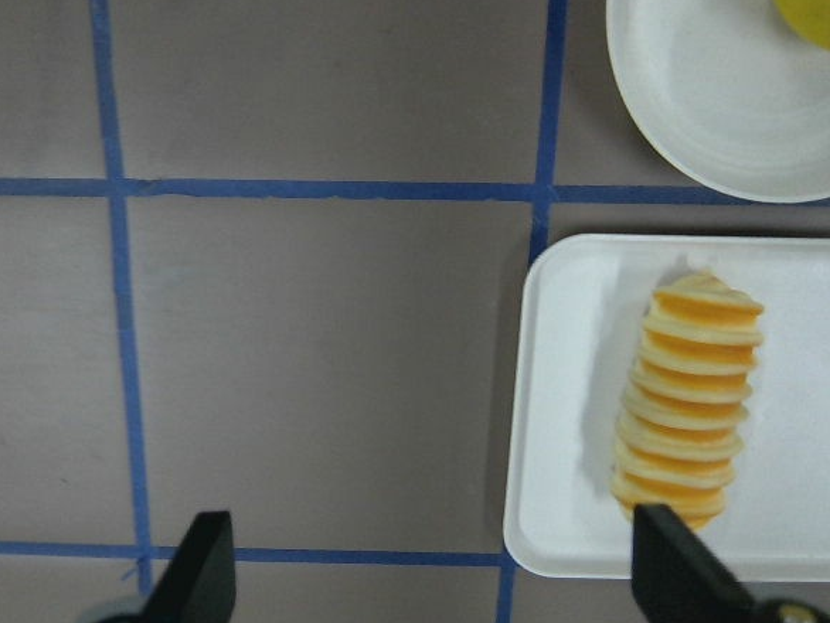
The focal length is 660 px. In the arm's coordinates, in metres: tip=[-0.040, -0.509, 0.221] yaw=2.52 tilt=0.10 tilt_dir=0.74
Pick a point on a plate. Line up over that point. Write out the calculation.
Plate: pixel (589, 286)
Going straight down, the gripper lands at: (408, 304)
Error right in the image: about 0.103 m
Error up in the image: about 0.010 m
Image right, in the arm's axes = (cos(yaw), sin(yaw)) = (cos(2.52), sin(2.52)) = (-0.813, 0.582)
Image up, in the arm's axes = (-sin(yaw), cos(yaw)) = (-0.582, -0.813)
Move = error right * image right + error up * image up = 0.103 * (-0.813, 0.582) + 0.010 * (-0.582, -0.813) = (-0.090, 0.052) m
Goal = tip + move = (-0.040, -0.509) + (-0.090, 0.052) = (-0.130, -0.457) m
Length of the move = sqrt((-0.090)^2 + 0.052^2) = 0.104 m
Already lined up (within 0.02 m)? 0.104 >= 0.02, so no
